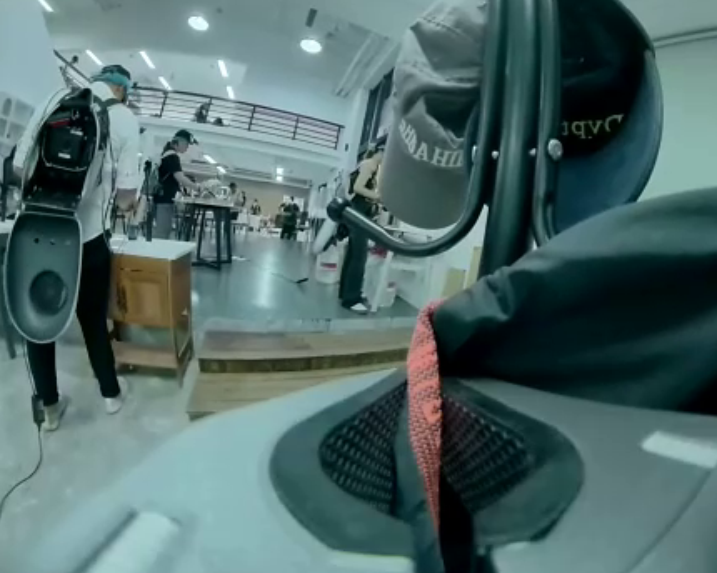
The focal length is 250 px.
**Question:** Would you say the rack seen at (512,74) sits under 25 cm away from the camera? True or false?
**Answer:** true

**Question:** What depth does the camera see the point at (519,140) at? Reply in plain English.
**Answer:** It's roughly 11 cm from the lens.

**Question:** I want to know how far the point at (364,320) is from the rack seen at (512,74). Reply in plain English.
**Answer:** Looks like 202 cm.

**Question:** Does the point at (342,368) lie farther from the camera than the point at (456,264)? True or false?
**Answer:** false

**Question:** I want to know how far the point at (541,34) is from the camera. Reply in plain English.
**Answer:** Approximately 8 cm.

**Question:** Depth reading at the point at (364,320)? Reply in plain English.
**Answer:** Its depth is about 207 cm.

**Question:** What's the distance from my viewpoint to the point at (539,227)? Reply in plain English.
**Answer:** I'd say 11 cm.

